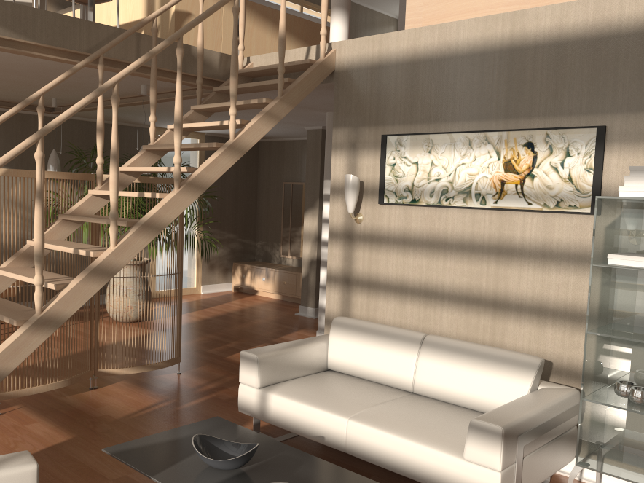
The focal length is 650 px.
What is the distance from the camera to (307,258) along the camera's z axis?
8.24 m

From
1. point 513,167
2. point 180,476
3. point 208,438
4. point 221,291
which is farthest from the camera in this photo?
point 221,291

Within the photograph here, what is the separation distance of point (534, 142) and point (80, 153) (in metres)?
5.38

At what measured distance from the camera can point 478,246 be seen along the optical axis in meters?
4.10

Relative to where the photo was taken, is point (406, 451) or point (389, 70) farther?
point (389, 70)

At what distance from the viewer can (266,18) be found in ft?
23.2

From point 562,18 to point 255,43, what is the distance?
398cm

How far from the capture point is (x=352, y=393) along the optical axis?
3787 mm

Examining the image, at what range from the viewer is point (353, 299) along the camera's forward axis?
15.7 ft

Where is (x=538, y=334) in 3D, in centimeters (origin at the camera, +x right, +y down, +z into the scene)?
(129, 55, 384)

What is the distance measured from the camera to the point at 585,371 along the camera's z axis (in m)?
3.05

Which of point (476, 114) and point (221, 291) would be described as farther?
point (221, 291)

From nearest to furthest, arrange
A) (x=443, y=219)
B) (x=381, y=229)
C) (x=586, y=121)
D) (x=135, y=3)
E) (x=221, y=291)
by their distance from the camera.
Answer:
(x=586, y=121)
(x=443, y=219)
(x=381, y=229)
(x=135, y=3)
(x=221, y=291)

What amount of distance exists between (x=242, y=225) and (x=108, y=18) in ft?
13.2

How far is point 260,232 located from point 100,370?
18.5 feet

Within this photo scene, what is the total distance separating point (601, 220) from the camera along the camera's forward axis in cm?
304

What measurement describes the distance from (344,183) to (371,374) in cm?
139

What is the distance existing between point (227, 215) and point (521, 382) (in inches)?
282

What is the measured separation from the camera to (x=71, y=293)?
11.4ft

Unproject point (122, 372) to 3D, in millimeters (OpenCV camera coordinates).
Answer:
(-1554, 1019, 5006)

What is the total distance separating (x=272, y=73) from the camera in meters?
5.25

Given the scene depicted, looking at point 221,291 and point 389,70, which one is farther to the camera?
point 221,291

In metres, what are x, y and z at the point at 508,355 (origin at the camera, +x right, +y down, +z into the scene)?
(1.02, 0.62, 3.52)
